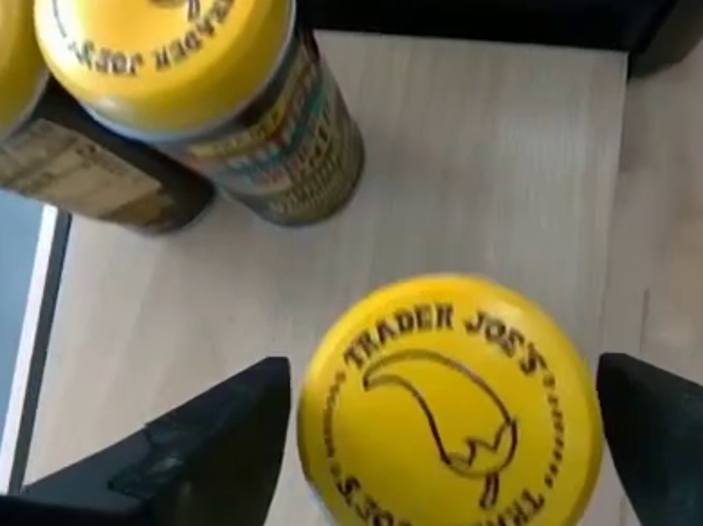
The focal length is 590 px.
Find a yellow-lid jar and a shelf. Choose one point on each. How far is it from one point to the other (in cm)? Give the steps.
Yellow-lid jar: pixel (451, 420), depth ≈ 8.4 cm
Shelf: pixel (527, 182), depth ≈ 19.8 cm
Offset in the image plane ≈ 6.5 cm
Depth offset = 19.8 − 8.4 = 11.4 cm
Distance = √(offset in the image plane² + depth offset²) = √(6.5² + 11.4²) = 13.1 cm
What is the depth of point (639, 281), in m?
0.234
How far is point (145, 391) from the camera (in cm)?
20.5
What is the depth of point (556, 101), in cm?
20.0
